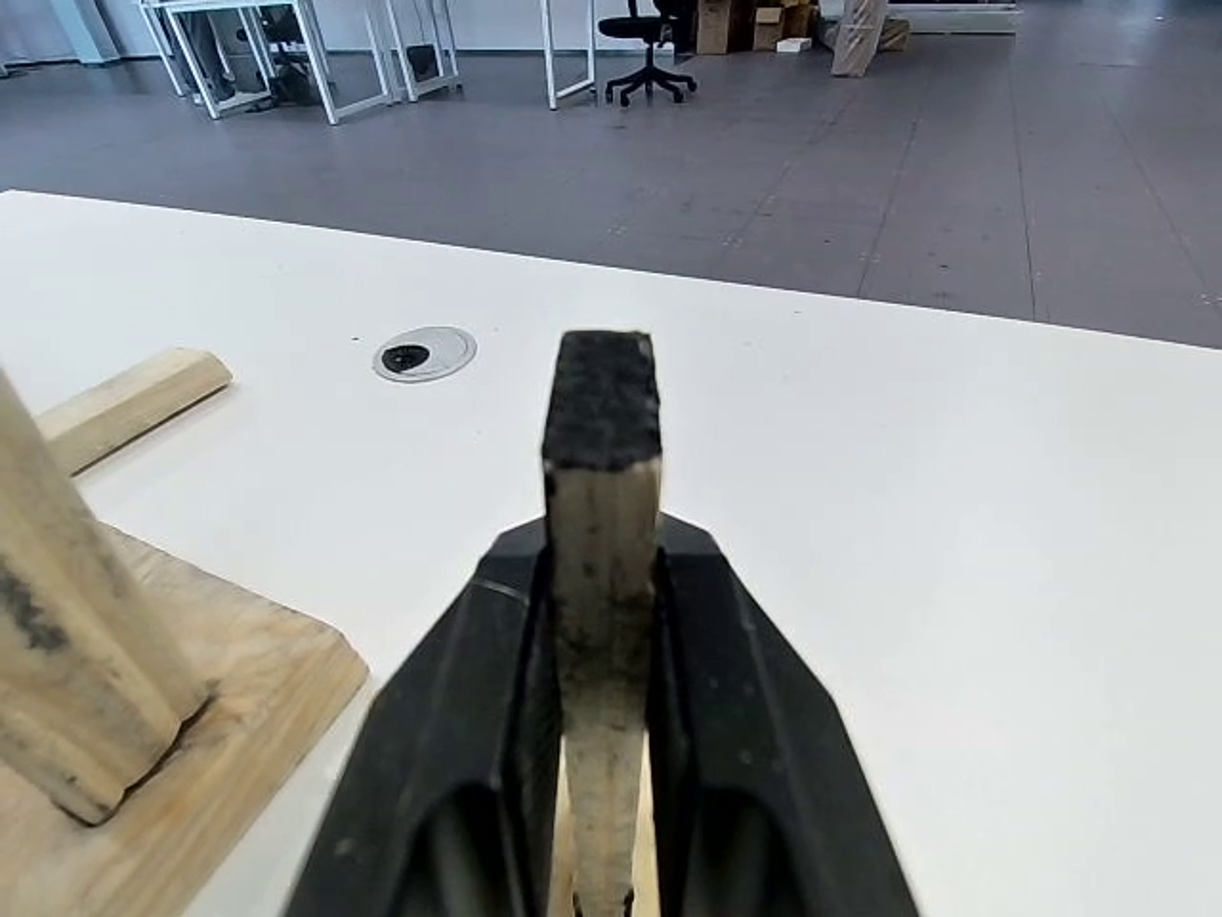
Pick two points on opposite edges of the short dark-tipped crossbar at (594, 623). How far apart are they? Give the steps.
Physical size ≈ 1.2 cm
Edge pixels: (556, 623), (652, 623)
Size in the image = 652 - 556 = 96 px
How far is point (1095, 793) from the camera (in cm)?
15.3
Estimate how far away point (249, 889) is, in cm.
14.3
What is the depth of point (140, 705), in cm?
13.5
